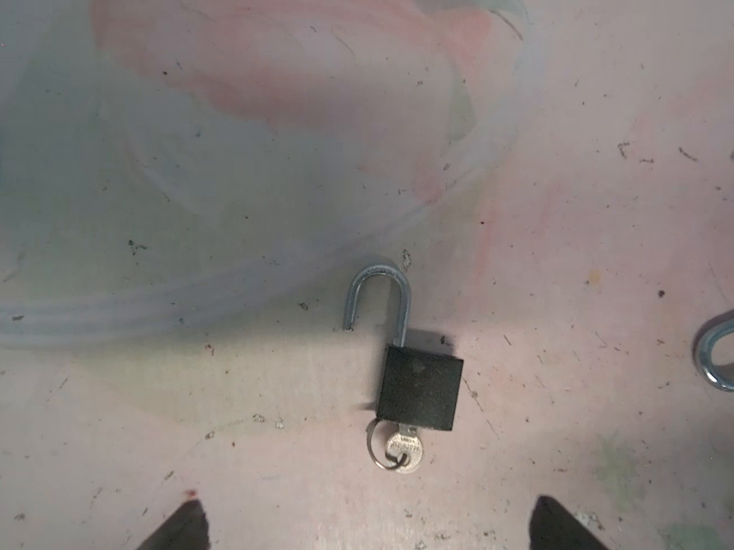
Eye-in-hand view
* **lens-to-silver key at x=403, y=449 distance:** 0.158 metres
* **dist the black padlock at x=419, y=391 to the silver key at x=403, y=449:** 0.026 metres
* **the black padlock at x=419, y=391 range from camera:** 0.153 metres
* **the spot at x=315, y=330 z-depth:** 0.163 metres
